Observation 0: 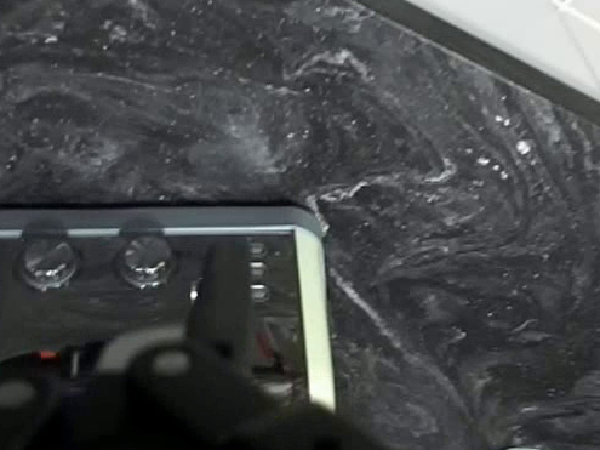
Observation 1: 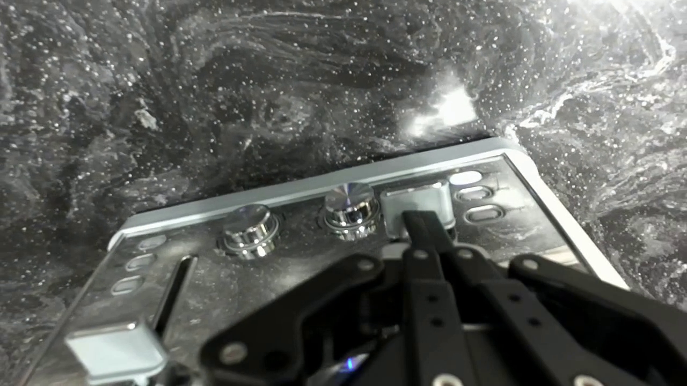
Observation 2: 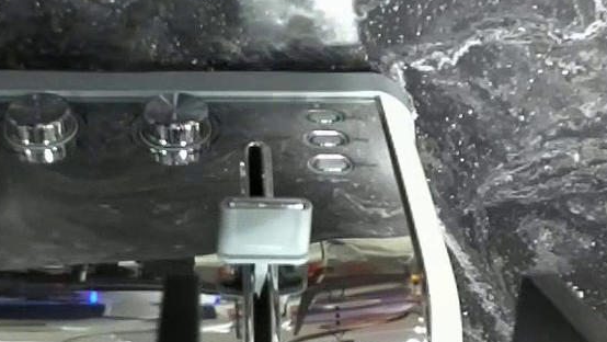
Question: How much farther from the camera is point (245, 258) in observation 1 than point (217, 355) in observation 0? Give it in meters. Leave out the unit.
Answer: 0.073

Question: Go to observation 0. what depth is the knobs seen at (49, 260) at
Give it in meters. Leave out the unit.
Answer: 0.516

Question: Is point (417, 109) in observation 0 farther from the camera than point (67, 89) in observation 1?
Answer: Yes

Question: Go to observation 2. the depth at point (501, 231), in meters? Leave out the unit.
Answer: 0.465

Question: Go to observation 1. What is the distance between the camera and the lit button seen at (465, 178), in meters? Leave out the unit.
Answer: 0.217

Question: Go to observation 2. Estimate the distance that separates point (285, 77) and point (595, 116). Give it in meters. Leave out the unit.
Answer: 0.162

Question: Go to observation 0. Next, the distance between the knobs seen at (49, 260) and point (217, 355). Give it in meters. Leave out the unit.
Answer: 0.413

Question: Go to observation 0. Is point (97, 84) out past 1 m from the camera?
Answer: No

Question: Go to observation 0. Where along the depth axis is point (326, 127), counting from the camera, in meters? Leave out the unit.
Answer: 0.545

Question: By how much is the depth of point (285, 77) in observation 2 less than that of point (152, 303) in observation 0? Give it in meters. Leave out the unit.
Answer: 0.147

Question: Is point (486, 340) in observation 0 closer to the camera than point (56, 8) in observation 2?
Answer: No

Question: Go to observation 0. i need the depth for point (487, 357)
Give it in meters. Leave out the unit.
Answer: 0.734

